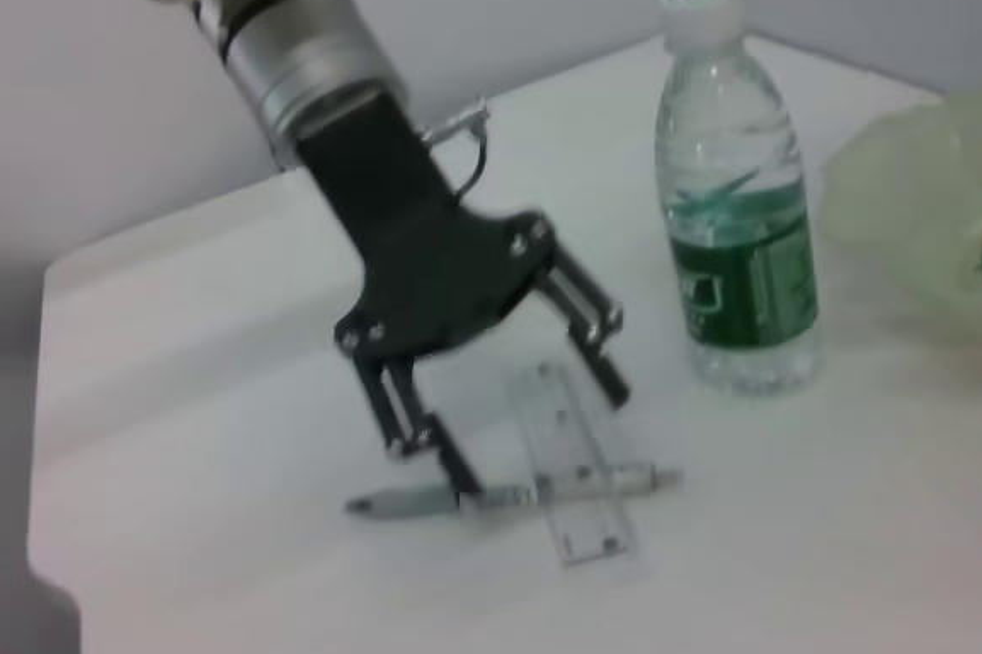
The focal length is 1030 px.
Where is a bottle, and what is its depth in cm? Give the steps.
Pixel: (729, 157)
Opposite edges: (660, 195), (802, 179)
Apparent size = √((802 - 660)² + (195 - 179)²) = 143 px
Physical size ≈ 5.7 cm
Distance from the camera = focal length · physical size / apparent size = 1030 · 5.7 / 143 = 41.1 cm
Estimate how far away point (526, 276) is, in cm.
37.4
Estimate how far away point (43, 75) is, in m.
0.751
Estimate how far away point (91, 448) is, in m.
0.551
